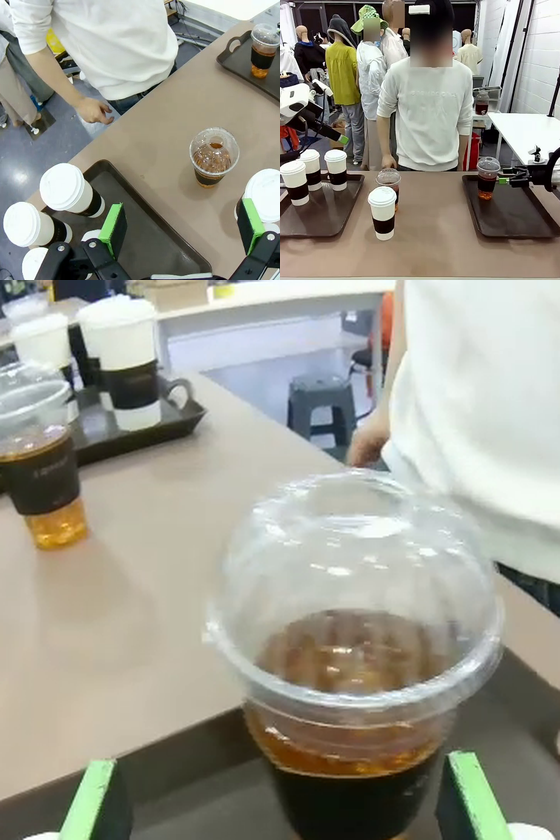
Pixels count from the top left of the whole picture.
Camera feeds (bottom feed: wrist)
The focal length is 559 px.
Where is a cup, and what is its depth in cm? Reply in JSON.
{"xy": [355, 676], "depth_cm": 15.1}
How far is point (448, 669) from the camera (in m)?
0.148
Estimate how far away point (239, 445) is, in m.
0.651
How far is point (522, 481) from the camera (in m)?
0.466
